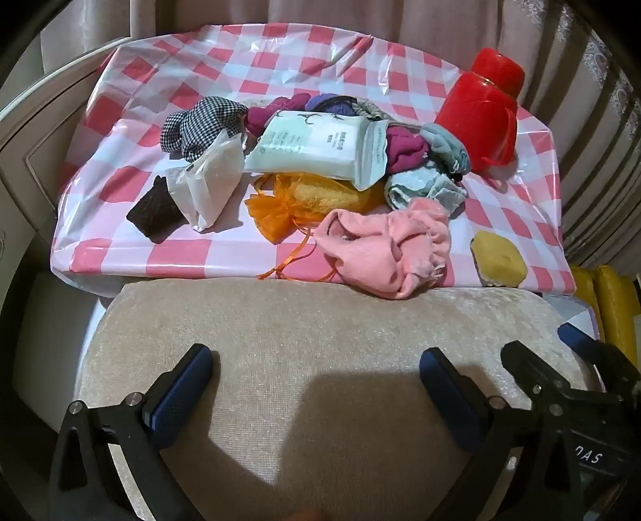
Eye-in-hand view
From the camera's point of view, is the surface at (427, 338) more than 9 inches away? Reply YES or NO.
NO
please estimate depth for the surface at (496, 154)
I need it in inches. Answer in a sentence.
By my estimate, the surface at (496, 154) is 11.8 inches from the camera.
I'm checking: the surface at (470, 263) further than 5 inches from the camera? Reply YES or NO.
YES
Measure the straight-line distance from the surface at (427, 338) to the surface at (175, 355). I need it in inches. Answer in a sentence.
The surface at (175, 355) lies at a distance from the surface at (427, 338) of about 5.3 inches.
